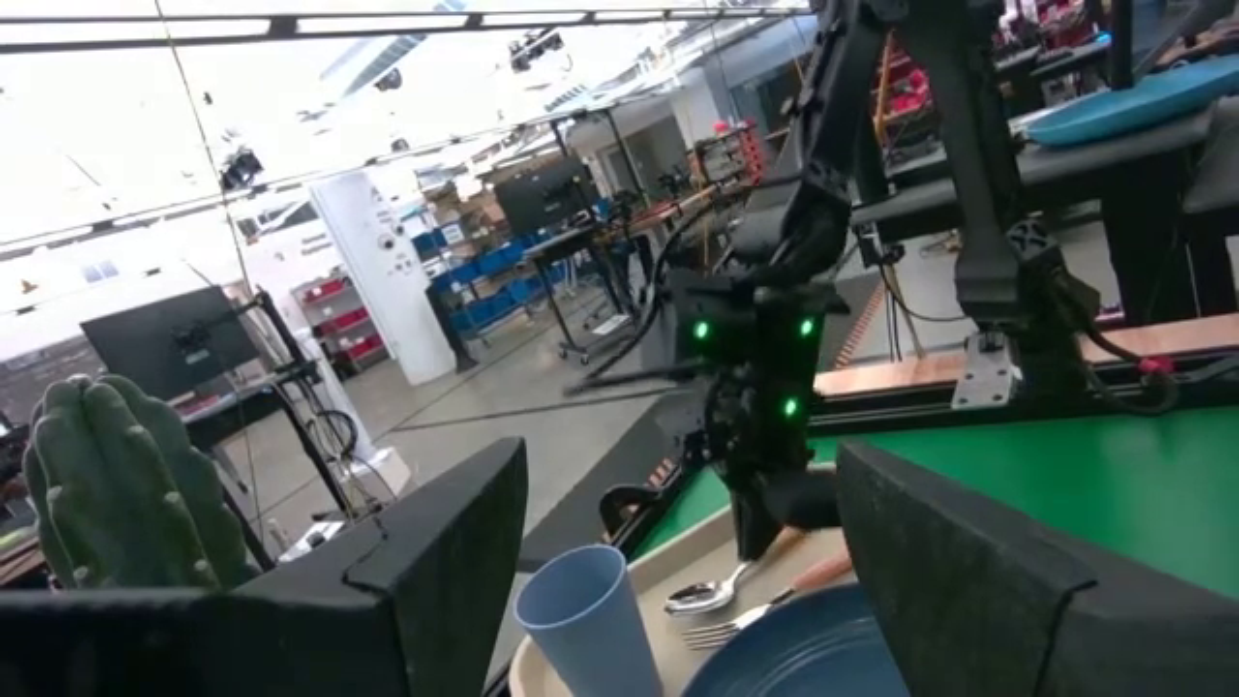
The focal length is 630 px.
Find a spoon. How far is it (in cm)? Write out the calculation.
Position in the image: (699, 599)
Opposite edges: (666, 613), (737, 582)
Apparent size = sqrt((737 - 666)^2 + (613 - 582)^2) = 77 px
Real size: about 6.9 cm
Depth = focal length * real size / apparent size = 630 * 6.9 / 77 = 56.5 cm
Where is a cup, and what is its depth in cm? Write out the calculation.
Position in the image: (601, 620)
Opposite edges: (538, 644), (639, 616)
Apparent size = sqrt((639 - 538)^2 + (644 - 616)^2) = 105 px
Real size: about 7.3 cm
Depth = focal length * real size / apparent size = 630 * 7.3 / 105 = 43.8 cm
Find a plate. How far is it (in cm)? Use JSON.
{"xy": [810, 649], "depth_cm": 46.4}
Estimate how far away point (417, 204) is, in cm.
529.3
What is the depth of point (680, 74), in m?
5.158
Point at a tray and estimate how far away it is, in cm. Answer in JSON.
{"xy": [694, 558], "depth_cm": 62.3}
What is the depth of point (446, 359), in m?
5.330
